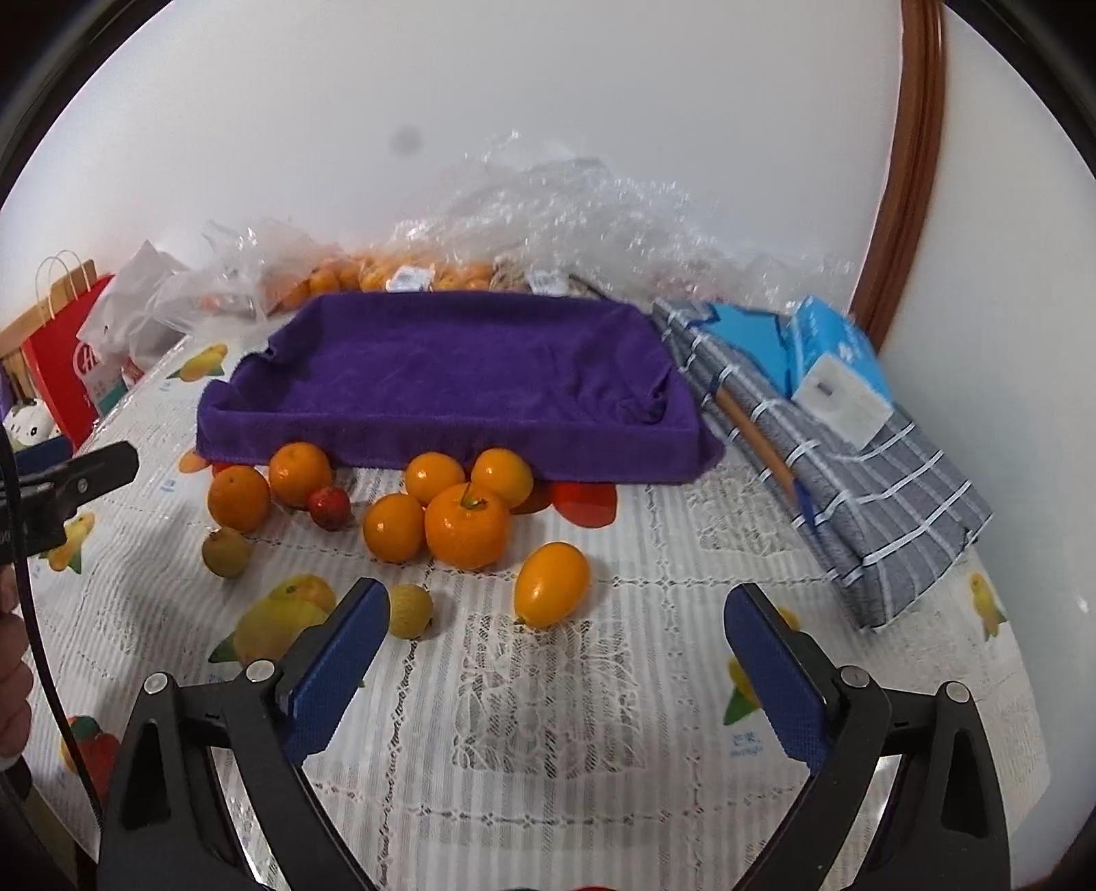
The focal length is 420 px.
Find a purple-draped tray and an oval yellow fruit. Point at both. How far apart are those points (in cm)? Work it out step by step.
Purple-draped tray: pixel (451, 370), depth: about 33.0 cm
Oval yellow fruit: pixel (551, 583), depth: about 17.8 cm
Gap in the image plane: about 15.3 cm
Depth gap = 33.0 - 17.8 = 15.2 cm
Straight-line distance = sqrt(gap in the image plane^2 + depth gap^2) = sqrt(15.3^2 + 15.2^2) = 21.6 cm
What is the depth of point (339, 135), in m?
0.377
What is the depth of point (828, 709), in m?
0.056
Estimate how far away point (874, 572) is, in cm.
18.2
